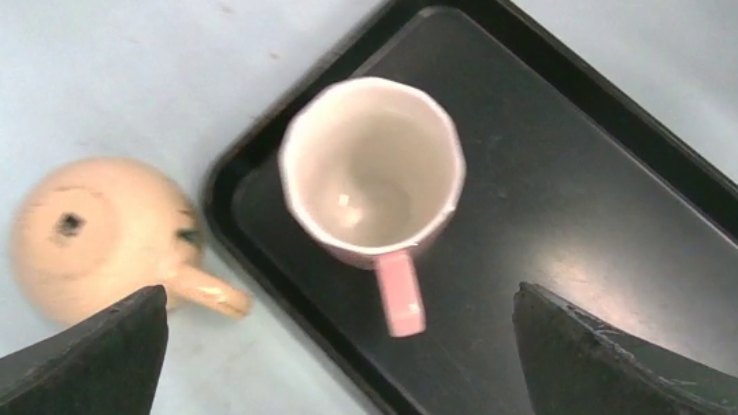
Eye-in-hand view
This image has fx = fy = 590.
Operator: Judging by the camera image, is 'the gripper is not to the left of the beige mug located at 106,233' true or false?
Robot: true
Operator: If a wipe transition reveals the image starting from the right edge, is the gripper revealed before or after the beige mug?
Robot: before
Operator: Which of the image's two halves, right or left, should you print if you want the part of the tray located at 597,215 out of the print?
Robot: left
